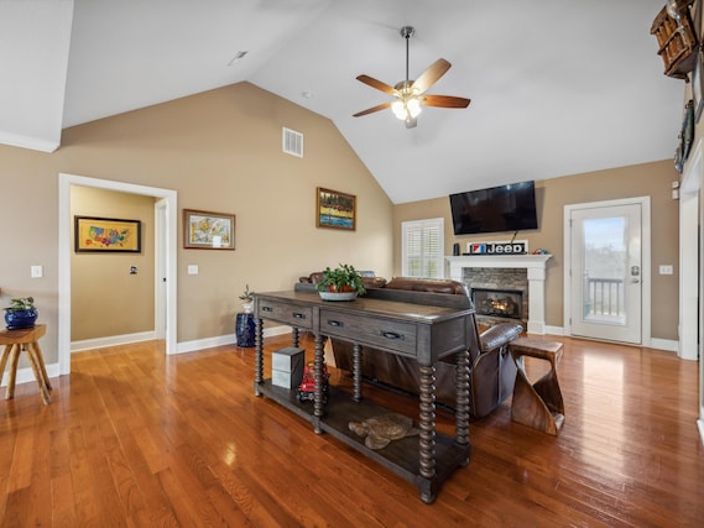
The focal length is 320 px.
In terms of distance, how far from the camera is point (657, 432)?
2.32 meters

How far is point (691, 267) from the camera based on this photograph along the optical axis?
404 cm

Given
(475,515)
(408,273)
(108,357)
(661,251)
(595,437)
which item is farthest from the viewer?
(408,273)

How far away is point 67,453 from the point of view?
1.91 meters

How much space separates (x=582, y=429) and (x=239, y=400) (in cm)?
258

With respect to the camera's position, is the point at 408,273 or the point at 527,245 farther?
the point at 408,273

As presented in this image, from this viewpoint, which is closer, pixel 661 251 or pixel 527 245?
pixel 661 251

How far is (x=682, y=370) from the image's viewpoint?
3.66 m

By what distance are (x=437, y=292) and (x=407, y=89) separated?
2222mm

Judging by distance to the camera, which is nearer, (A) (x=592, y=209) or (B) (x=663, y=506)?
(B) (x=663, y=506)

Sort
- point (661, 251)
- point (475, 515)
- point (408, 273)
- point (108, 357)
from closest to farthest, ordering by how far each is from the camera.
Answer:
point (475, 515) → point (108, 357) → point (661, 251) → point (408, 273)

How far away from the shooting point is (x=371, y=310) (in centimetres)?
183

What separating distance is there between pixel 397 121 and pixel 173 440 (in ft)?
17.3

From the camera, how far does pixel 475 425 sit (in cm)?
237

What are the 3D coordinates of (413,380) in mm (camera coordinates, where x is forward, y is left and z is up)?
(2667, -497, -945)

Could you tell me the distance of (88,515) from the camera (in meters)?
1.45

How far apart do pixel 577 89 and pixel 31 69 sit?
17.2ft

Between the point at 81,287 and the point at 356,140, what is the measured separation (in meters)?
5.03

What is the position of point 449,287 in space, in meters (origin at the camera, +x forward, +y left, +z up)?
(2.22, -0.65, -0.16)

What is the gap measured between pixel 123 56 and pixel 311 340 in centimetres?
374

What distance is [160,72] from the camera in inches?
124

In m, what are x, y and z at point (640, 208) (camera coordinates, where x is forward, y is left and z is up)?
(4.69, -3.98, 0.78)

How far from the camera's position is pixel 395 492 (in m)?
1.66
